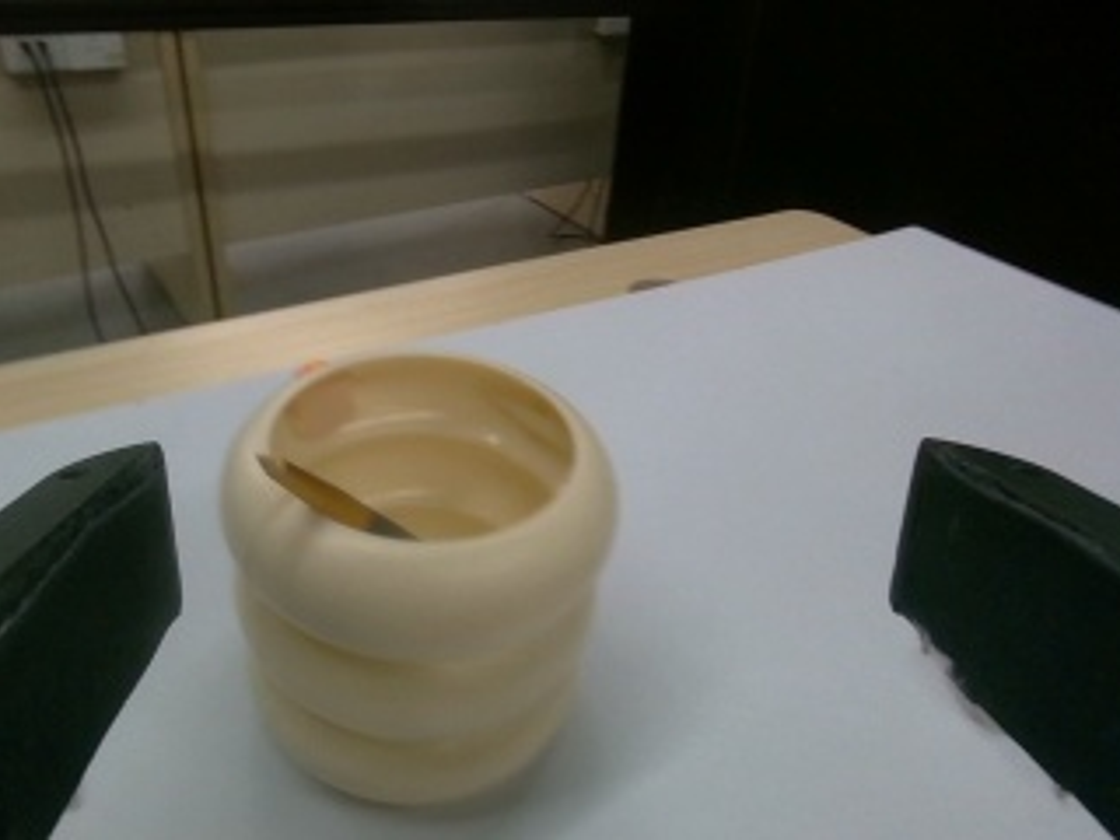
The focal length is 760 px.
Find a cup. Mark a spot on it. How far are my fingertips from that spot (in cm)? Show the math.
Where the fingertips would meet: pixel (523, 470), depth ≈ 11.4 cm
Cup: pixel (414, 635), depth ≈ 16.5 cm
Forward = object depth - fingertip depth = 16.5 - 11.4 = 5.1 cm
Right of the fingertips ≈ -1.9 cm
Down from the fingertips ≈ 3.9 cm
Total distance = √(forward² + right² + down²) = √(5.1² + (-1.9)² + 3.9²) = 6.7 cm
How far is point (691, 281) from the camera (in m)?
0.51
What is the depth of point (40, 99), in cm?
115.4
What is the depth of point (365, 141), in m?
1.51
